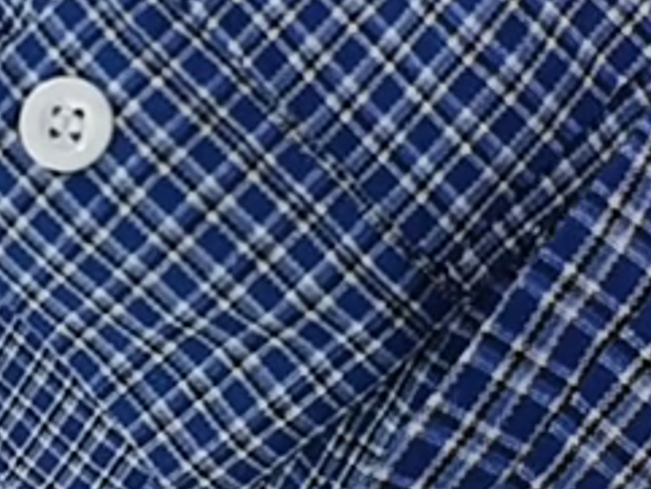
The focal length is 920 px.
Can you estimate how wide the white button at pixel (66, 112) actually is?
0.012 meters
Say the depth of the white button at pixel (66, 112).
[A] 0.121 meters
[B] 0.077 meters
[A] 0.121 meters
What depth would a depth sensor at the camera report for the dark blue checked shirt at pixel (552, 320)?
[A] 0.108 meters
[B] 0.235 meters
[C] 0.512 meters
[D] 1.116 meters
[A] 0.108 meters
